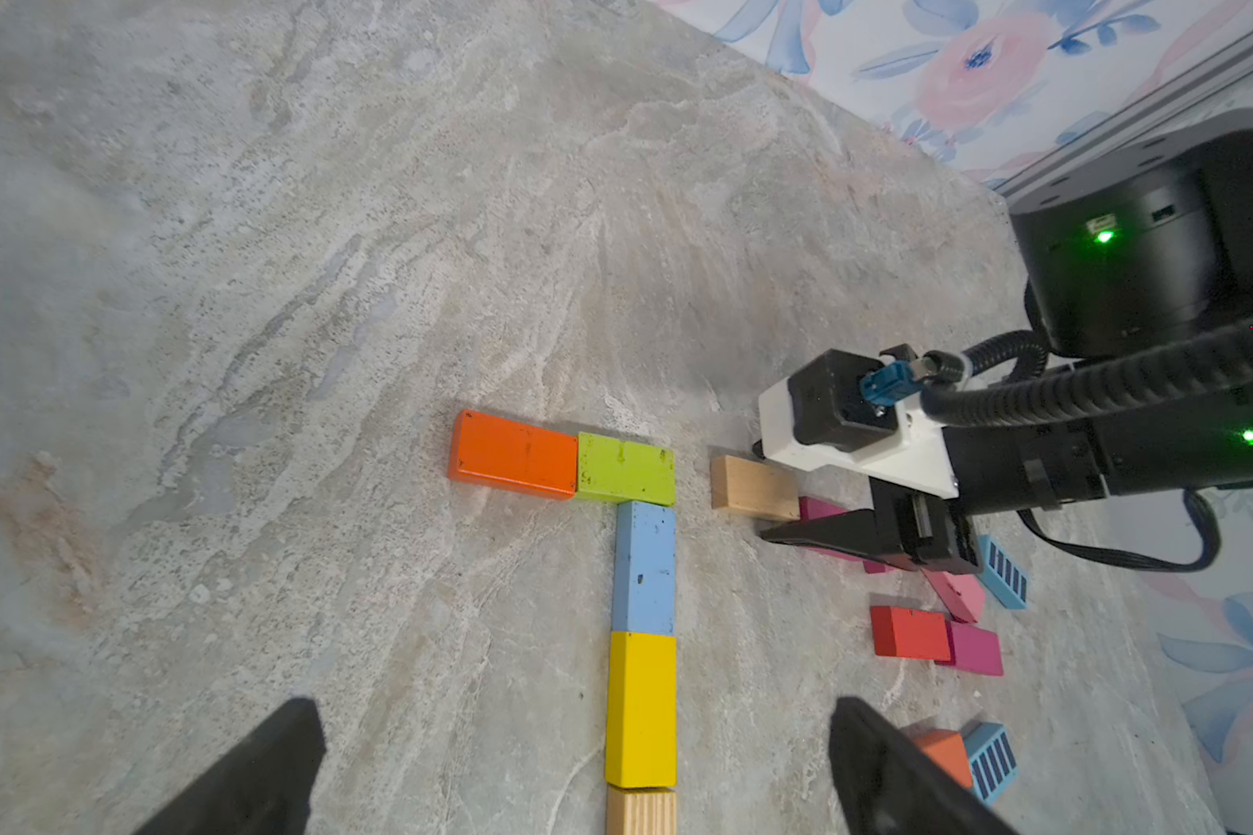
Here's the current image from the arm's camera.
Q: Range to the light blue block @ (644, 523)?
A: 0.274 meters
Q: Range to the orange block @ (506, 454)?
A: 0.248 meters
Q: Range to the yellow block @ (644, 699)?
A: 0.247 meters
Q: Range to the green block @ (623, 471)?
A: 0.276 meters
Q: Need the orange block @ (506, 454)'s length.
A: 0.061 meters
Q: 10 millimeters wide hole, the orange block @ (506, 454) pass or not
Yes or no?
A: no
